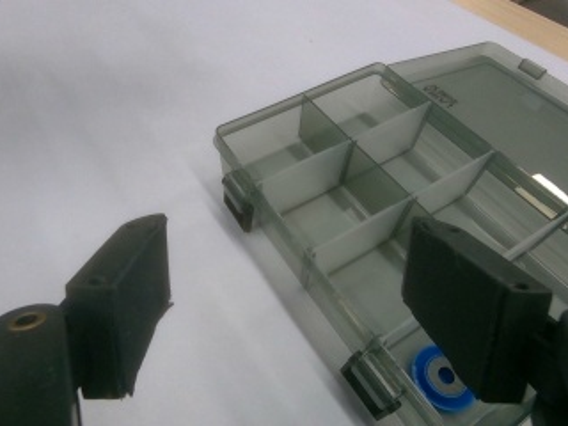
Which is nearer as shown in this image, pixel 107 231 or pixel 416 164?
pixel 107 231

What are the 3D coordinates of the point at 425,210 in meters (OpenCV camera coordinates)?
(0.071, -0.001, 0.203)

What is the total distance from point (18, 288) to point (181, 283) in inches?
3.62

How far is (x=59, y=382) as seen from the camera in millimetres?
48

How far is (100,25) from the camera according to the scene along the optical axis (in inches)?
14.01

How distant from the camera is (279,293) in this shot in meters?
0.214

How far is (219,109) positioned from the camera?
0.297 metres

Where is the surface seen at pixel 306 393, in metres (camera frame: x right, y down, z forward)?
(0.010, 0.086, 0.185)

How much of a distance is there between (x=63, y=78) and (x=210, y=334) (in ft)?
0.837

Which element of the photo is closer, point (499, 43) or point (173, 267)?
point (173, 267)

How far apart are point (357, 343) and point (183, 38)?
30.8cm

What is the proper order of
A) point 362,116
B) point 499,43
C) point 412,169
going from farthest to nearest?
point 499,43 > point 362,116 > point 412,169

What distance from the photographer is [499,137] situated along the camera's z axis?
0.958 ft

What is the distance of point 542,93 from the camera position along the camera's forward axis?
1.045ft

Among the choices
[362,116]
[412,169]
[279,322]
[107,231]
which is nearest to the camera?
[279,322]

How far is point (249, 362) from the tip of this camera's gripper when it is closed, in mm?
105

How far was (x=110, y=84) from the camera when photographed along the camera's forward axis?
30.8 cm

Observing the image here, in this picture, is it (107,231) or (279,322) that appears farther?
(107,231)

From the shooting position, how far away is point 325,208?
247 millimetres

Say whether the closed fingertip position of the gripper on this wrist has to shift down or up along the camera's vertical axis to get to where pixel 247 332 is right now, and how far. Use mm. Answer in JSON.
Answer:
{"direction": "down", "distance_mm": 56}

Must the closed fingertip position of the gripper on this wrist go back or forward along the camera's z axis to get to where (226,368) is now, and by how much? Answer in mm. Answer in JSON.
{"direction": "forward", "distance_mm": 76}

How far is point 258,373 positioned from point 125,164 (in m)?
0.166

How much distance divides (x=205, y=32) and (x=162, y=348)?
0.951 feet

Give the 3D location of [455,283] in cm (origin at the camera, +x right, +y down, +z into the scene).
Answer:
(3.4, 1.4, 8.1)

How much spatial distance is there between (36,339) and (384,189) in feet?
0.632

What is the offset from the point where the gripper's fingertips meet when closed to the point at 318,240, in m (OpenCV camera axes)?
(0.021, 0.010, 0.121)

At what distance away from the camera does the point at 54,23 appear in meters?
0.355
